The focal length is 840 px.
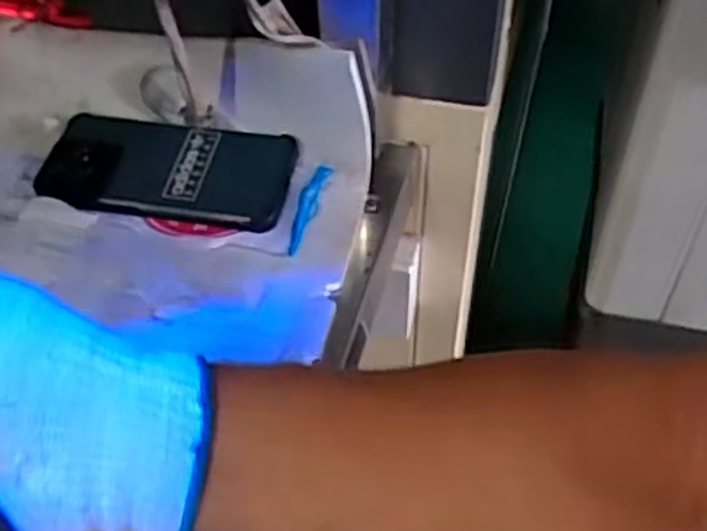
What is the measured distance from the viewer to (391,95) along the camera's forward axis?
0.598 metres

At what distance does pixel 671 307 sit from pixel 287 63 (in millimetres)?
440

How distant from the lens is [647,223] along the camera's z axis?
2.348ft

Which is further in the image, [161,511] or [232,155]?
[232,155]

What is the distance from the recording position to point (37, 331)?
27.2 centimetres

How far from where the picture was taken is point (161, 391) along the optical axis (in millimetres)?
279

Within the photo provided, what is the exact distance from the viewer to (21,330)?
0.886ft

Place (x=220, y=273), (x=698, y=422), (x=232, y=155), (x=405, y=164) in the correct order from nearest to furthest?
1. (x=698, y=422)
2. (x=220, y=273)
3. (x=232, y=155)
4. (x=405, y=164)

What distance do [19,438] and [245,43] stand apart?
1.223 ft

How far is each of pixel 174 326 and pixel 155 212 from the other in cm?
9.1

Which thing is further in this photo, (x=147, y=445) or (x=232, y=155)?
(x=232, y=155)

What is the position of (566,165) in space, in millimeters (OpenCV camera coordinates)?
(307, -144, 1211)

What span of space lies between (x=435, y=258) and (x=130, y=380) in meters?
0.460

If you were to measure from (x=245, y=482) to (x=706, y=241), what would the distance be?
545 millimetres

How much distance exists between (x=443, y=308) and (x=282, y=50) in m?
0.297

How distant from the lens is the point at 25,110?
2.011 feet

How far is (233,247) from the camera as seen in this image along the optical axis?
52.9 cm

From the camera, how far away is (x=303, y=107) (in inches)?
21.83

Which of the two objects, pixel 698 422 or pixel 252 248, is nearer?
pixel 698 422

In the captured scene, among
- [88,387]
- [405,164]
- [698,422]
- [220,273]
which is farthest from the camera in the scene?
[405,164]

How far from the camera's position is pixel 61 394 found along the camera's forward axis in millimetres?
264

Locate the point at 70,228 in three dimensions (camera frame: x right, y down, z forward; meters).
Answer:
(-0.178, -0.023, 0.525)

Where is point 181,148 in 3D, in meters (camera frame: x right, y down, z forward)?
(-0.118, -0.080, 0.571)
